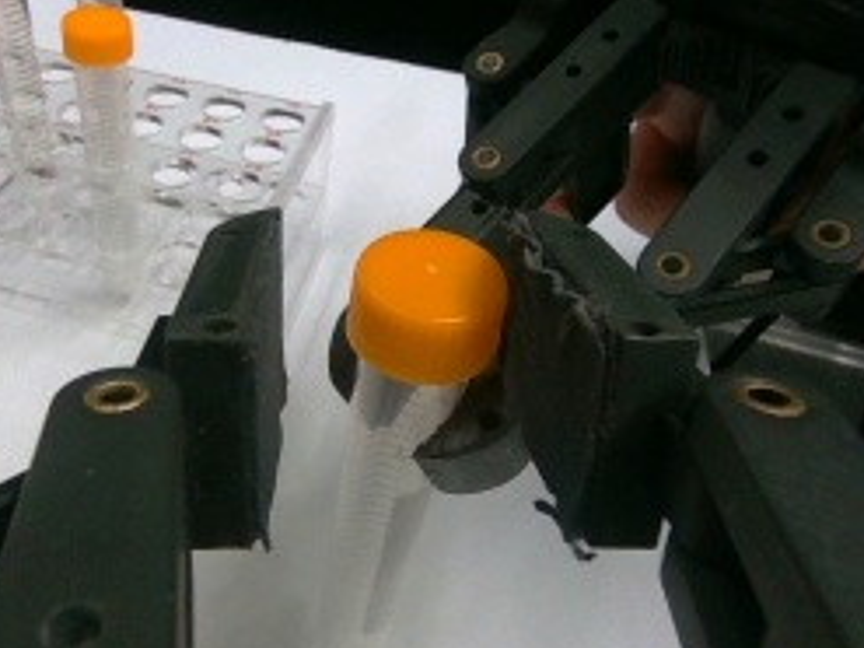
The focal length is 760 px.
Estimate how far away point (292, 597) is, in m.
0.22
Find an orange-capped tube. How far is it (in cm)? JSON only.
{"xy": [425, 313], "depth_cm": 9.7}
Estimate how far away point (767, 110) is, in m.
0.12
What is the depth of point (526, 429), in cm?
9.6
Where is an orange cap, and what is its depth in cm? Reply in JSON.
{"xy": [96, 26], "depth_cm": 22.8}
